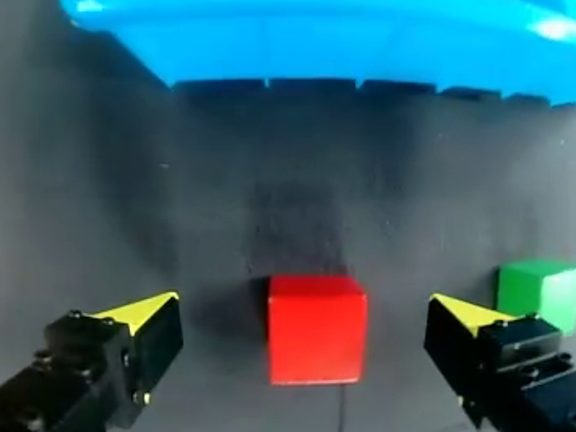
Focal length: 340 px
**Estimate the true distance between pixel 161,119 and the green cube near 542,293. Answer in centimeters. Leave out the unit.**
16.0

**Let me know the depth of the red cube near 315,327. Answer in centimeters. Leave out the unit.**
9.7

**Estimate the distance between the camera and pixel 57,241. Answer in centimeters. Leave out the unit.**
12.2

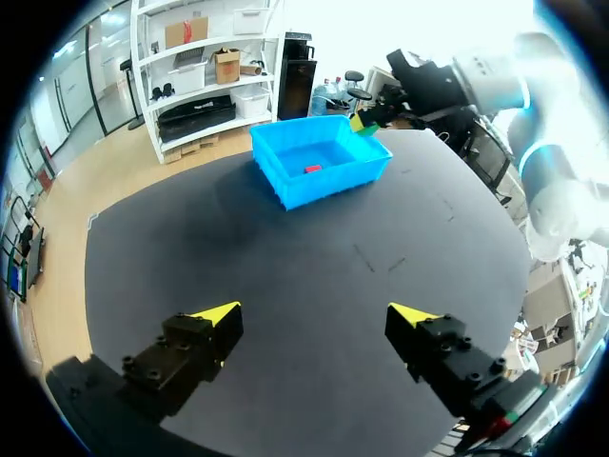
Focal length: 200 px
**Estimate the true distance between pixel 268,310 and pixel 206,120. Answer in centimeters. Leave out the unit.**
172.3

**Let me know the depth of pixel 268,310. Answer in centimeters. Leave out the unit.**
23.5

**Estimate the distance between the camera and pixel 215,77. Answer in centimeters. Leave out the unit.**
107.1

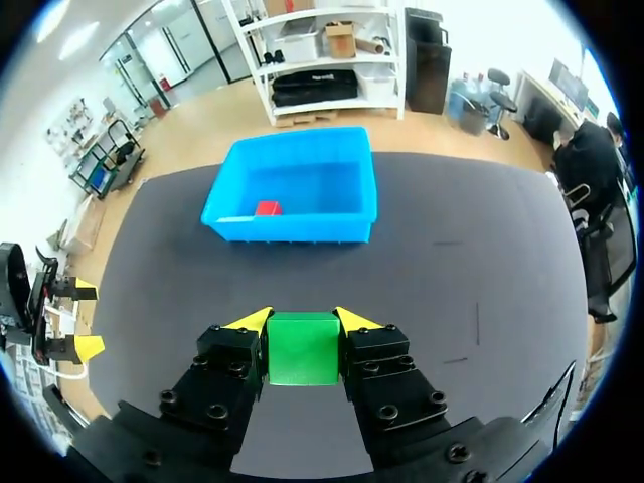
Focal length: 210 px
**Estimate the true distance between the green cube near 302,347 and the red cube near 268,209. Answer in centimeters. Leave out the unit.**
23.7

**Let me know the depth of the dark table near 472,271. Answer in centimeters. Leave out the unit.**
23.0

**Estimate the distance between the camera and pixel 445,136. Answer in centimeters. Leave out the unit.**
130.2

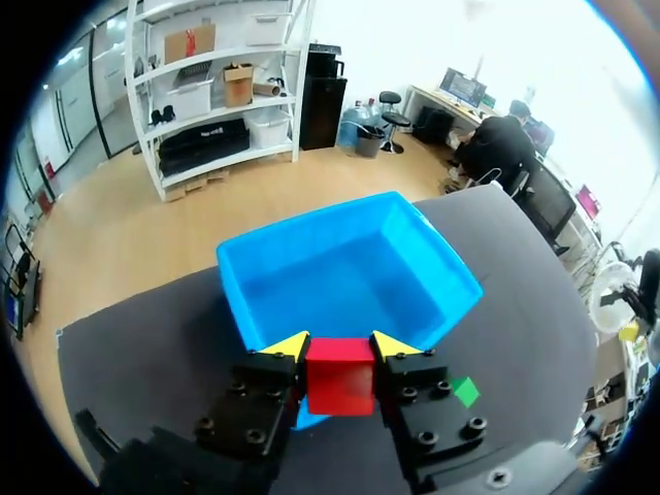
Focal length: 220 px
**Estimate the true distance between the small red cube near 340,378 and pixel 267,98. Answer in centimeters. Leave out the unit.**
154.4

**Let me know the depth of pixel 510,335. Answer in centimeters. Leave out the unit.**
24.5

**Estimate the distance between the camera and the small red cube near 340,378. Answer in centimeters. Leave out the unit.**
8.5

